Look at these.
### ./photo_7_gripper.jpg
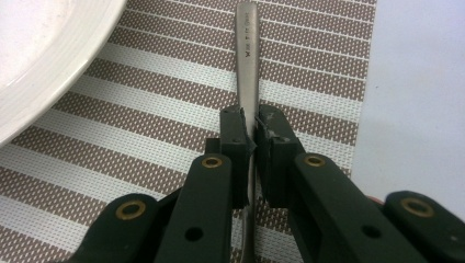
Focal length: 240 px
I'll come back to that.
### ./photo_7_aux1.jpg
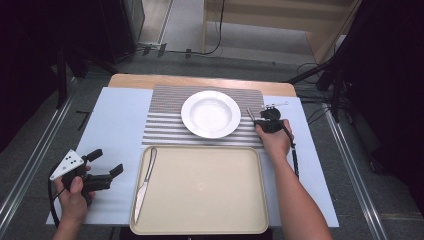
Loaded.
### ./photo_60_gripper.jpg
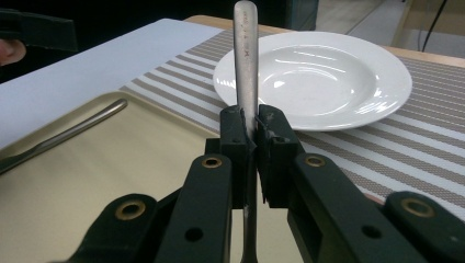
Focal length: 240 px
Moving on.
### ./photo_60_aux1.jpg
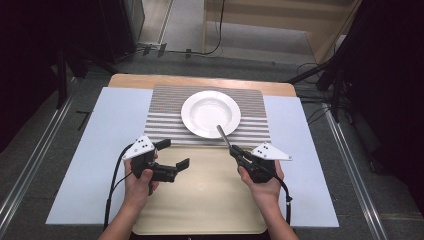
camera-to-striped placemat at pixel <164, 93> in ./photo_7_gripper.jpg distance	12.2 cm
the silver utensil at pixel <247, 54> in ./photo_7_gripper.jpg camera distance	11.1 cm
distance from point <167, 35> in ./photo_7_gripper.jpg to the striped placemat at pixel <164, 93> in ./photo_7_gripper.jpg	3.7 cm
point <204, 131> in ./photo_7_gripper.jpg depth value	11.4 cm
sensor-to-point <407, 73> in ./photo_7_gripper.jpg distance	11.9 cm
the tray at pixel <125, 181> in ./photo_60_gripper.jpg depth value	22.0 cm
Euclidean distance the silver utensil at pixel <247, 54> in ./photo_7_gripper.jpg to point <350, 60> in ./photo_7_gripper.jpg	5.5 cm
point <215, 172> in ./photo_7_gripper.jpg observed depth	6.7 cm
